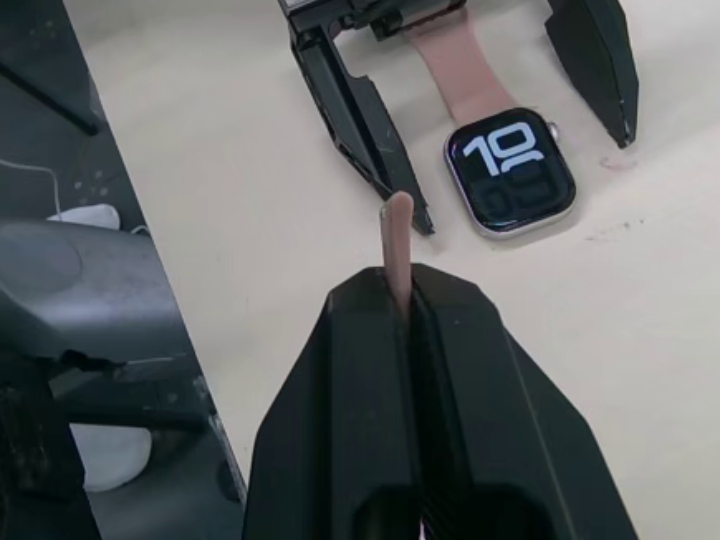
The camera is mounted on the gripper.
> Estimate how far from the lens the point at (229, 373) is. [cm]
about 20 cm
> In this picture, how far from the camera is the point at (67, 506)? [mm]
about 308 mm
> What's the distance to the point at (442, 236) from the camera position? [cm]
about 21 cm
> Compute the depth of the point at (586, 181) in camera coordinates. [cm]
about 21 cm
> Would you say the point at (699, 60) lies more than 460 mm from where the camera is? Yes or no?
no
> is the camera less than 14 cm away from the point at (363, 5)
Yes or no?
no
